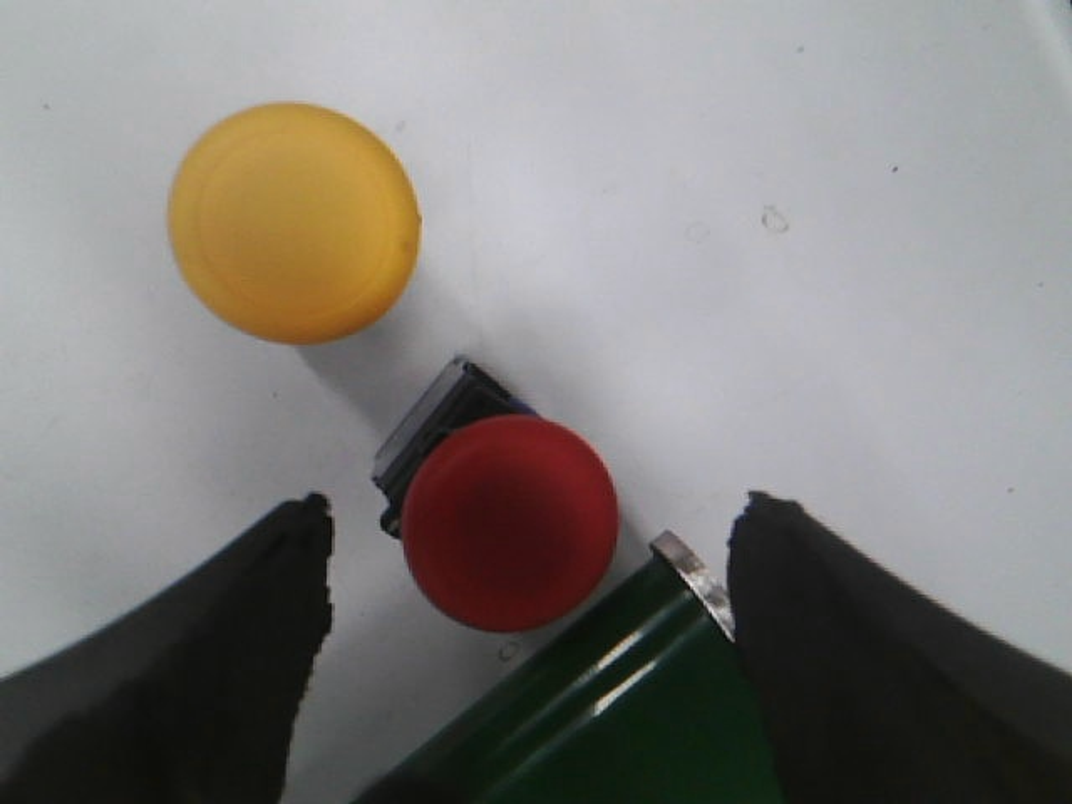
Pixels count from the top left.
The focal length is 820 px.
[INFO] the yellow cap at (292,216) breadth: 38 mm
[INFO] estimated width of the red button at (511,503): 38 mm
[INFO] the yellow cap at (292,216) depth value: 129 mm
